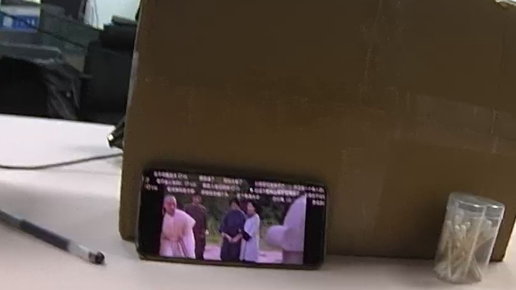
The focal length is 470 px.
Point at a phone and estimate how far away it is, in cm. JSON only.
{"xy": [202, 217], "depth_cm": 38.6}
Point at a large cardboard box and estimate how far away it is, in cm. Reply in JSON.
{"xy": [379, 82], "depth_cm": 42.0}
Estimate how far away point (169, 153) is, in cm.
38.7
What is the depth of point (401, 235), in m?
0.468
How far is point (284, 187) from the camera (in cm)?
41.1
